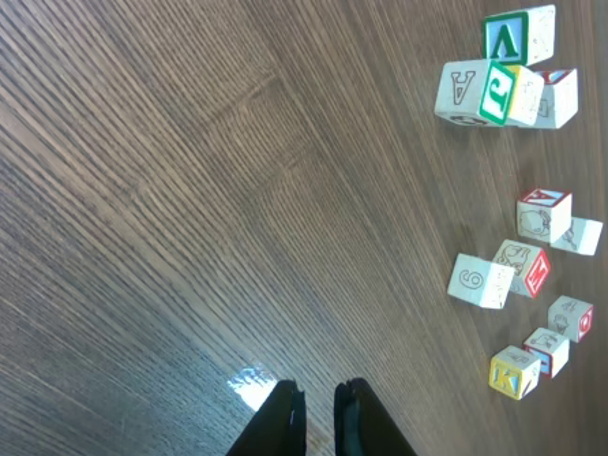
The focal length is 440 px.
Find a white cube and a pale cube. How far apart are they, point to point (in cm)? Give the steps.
White cube: pixel (480, 281), depth ~ 29.3 cm
Pale cube: pixel (513, 377), depth ~ 37.0 cm
Gap in the image plane ~ 10.2 cm
Depth gap = 37.0 - 29.3 = 7.7 cm
Distance = sqrt(gap in the image plane**2 + depth gap**2) = sqrt(10.2**2 + 7.7**2) = 12.8 cm
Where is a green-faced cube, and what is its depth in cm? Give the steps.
Pixel: (520, 32)
Edges: (484, 35), (554, 35)
Size in pixels = 554 - 484 = 70 px
True size ~ 4.1 cm
Depth = focal length * true size / size in pixels = 440 * 4.1 / 70 = 25.8 cm
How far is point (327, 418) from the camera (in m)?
0.264
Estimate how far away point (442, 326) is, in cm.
31.9
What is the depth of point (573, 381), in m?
0.534
